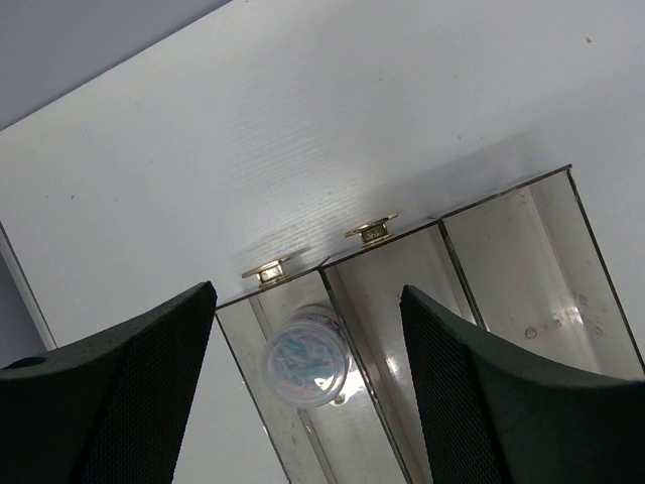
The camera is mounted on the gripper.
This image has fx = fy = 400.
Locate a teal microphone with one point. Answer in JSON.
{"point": null}

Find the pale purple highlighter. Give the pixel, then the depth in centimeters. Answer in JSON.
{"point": null, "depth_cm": null}

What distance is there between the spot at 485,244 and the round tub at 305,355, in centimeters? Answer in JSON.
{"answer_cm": 15.4}

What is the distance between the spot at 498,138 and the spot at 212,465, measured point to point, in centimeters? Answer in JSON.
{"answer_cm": 35.4}

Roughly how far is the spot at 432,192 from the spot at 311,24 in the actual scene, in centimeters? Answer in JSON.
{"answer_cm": 15.5}

